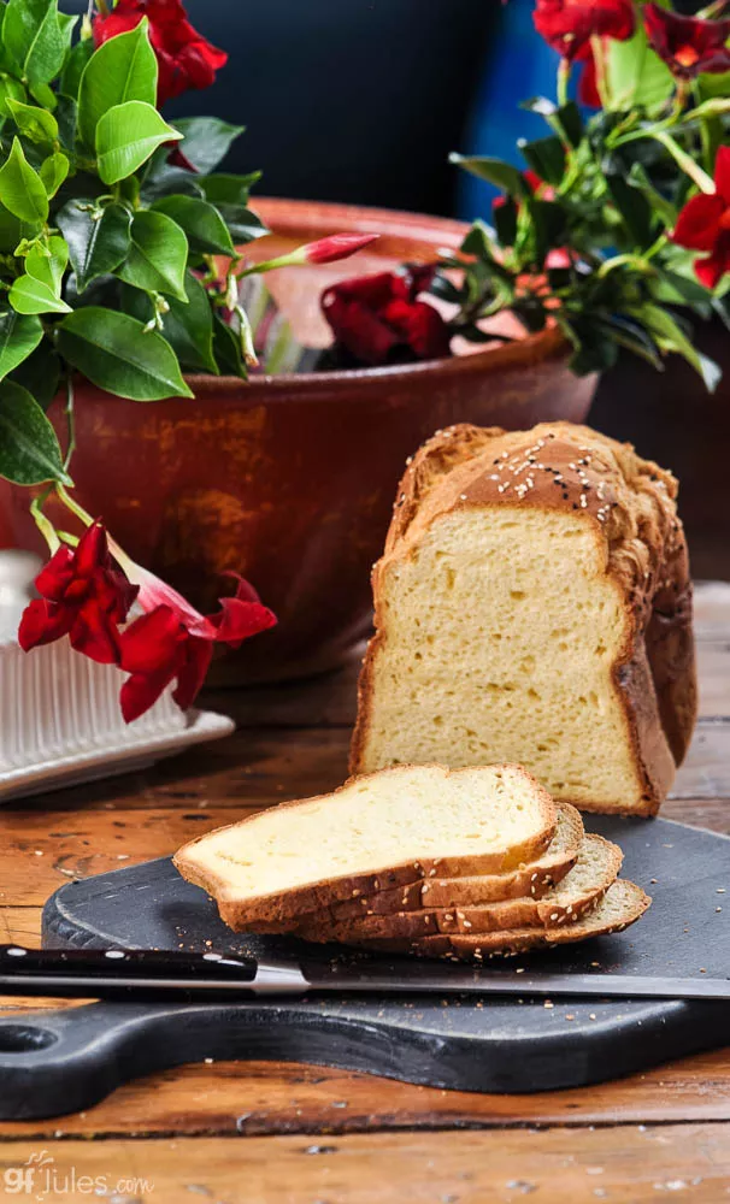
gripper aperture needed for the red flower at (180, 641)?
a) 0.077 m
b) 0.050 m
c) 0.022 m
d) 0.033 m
a) 0.077 m
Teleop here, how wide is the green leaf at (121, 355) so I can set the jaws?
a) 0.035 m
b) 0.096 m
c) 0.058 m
a) 0.035 m
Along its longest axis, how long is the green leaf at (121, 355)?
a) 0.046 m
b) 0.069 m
b) 0.069 m
